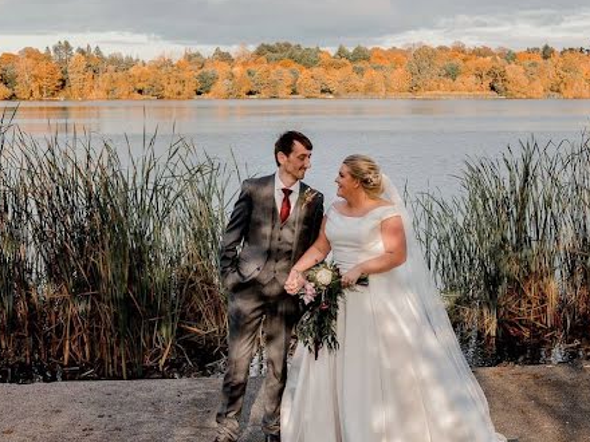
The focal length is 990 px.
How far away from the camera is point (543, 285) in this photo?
8.64 m

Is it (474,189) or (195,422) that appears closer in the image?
(195,422)

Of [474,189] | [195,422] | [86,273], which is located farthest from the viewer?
[474,189]

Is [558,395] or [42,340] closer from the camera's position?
[558,395]

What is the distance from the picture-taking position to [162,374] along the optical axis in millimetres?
7501

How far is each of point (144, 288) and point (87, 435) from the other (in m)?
2.12

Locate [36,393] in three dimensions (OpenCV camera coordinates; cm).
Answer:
(-166, 111, 640)

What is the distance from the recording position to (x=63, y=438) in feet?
17.7

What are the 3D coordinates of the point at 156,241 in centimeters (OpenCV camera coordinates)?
(-108, 16, 767)

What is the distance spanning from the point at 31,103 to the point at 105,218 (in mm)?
68567

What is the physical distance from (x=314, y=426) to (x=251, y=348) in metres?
0.51

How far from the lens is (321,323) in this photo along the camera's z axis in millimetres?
4807

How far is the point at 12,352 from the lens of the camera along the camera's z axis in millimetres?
7558

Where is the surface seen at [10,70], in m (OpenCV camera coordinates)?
(-20.48, -10.84, 70.49)

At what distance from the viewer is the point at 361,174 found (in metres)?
4.72

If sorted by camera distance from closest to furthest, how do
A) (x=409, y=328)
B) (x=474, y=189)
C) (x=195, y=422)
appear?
1. (x=409, y=328)
2. (x=195, y=422)
3. (x=474, y=189)

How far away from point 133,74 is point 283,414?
74249 mm

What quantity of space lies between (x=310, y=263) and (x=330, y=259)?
148mm

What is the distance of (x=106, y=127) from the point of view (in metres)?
35.7

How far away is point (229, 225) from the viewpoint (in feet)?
16.0

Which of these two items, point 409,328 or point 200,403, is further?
point 200,403

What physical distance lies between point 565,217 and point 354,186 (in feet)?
15.1

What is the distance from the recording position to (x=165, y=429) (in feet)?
18.4
